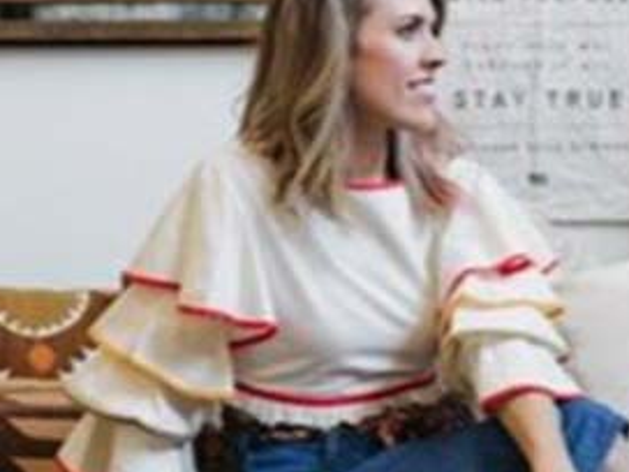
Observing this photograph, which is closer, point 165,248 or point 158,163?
point 165,248

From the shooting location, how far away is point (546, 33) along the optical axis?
2621 millimetres

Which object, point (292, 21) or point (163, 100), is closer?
point (292, 21)

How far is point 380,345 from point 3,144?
3.25 feet

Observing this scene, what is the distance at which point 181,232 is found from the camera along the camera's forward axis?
1897 millimetres

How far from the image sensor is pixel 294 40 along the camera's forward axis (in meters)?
1.94

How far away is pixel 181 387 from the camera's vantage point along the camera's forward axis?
1834mm

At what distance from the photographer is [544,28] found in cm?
262

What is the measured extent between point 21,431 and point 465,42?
1000 millimetres

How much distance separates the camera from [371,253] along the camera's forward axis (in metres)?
1.91

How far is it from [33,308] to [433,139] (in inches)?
25.2

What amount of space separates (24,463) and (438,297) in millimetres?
557

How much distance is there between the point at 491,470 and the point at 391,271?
32 cm

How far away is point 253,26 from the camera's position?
2.64 m

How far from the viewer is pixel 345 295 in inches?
74.4

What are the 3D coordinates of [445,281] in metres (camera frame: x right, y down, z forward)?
(0.15, 0.05, 1.90)

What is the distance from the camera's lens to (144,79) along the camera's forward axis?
8.71ft

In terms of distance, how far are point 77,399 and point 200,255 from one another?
209 millimetres

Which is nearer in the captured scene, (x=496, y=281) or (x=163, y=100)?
(x=496, y=281)

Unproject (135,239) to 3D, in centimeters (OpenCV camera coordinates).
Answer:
(-29, 1, 266)

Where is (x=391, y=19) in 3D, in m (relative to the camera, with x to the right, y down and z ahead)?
(0.09, -0.25, 1.94)
